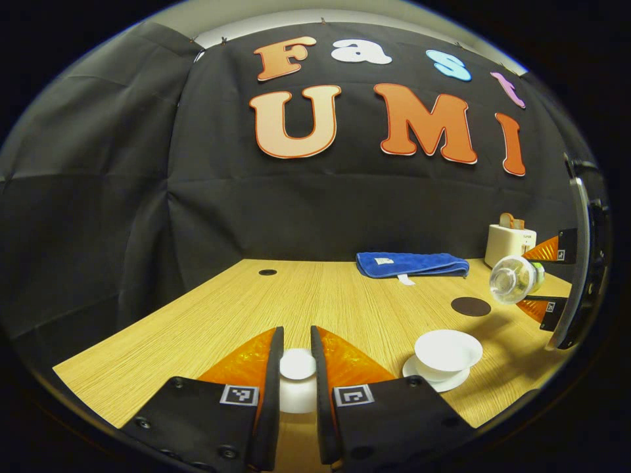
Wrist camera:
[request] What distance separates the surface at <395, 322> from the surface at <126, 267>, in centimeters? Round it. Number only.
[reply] 68
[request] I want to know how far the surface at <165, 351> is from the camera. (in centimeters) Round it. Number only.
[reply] 19
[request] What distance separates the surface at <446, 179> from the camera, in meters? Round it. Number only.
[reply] 0.59
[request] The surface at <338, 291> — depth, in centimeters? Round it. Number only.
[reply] 50
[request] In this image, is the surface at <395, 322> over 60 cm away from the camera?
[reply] no
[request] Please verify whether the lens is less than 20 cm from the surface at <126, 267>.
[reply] no
